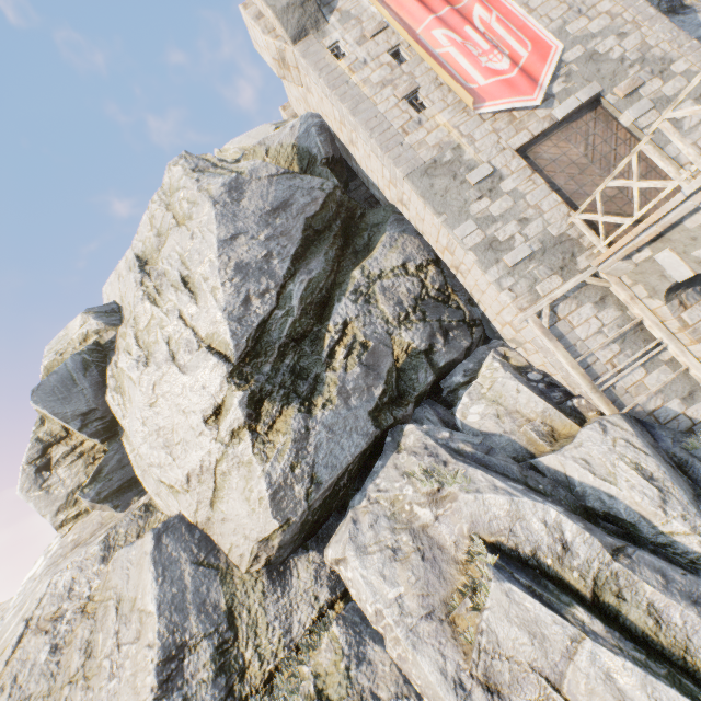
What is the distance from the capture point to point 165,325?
11.3 m

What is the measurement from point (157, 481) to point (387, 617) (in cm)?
859

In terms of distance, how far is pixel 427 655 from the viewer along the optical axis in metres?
6.38

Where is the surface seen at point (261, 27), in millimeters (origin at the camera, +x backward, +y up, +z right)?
(-12422, 11432, -3164)

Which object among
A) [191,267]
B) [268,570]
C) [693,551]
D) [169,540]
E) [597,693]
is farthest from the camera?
[191,267]

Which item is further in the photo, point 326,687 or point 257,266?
point 257,266

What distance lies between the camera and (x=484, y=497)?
7246 mm

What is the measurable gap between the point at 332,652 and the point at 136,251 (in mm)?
15981

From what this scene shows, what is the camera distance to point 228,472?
929cm

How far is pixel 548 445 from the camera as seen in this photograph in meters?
8.42

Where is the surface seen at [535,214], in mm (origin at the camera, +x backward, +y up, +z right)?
(-9836, 3827, 5179)

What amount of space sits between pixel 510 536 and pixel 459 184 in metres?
9.17

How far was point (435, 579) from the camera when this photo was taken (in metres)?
7.15

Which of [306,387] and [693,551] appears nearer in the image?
[693,551]

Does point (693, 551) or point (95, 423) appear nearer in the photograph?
point (693, 551)

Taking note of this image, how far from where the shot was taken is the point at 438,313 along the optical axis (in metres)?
11.1

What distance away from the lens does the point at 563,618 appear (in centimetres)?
573

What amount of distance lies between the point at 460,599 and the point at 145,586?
7.89 metres

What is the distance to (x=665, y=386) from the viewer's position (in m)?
8.61

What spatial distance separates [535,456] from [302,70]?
47.6 feet

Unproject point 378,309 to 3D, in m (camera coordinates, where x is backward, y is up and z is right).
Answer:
(-10.78, 1.26, 0.86)

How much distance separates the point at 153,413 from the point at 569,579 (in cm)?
1128

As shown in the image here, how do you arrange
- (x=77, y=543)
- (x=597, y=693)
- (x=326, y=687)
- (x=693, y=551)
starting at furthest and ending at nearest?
(x=77, y=543) > (x=326, y=687) > (x=693, y=551) > (x=597, y=693)
